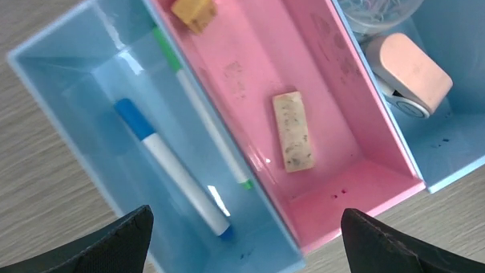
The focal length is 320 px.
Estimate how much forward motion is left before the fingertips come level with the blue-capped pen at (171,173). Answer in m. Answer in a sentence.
Looking down the gripper's axis, the fingertips are behind the blue-capped pen at (171,173) by 0.065 metres.
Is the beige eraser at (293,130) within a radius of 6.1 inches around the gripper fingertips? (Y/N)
Y
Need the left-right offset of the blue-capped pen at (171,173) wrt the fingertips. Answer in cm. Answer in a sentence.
In the left-right direction, the blue-capped pen at (171,173) is displaced from the claw by 5.8 centimetres left.
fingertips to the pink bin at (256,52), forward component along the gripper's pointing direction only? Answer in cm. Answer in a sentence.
Looking down the gripper's axis, the fingertips are behind the pink bin at (256,52) by 12.2 centimetres.
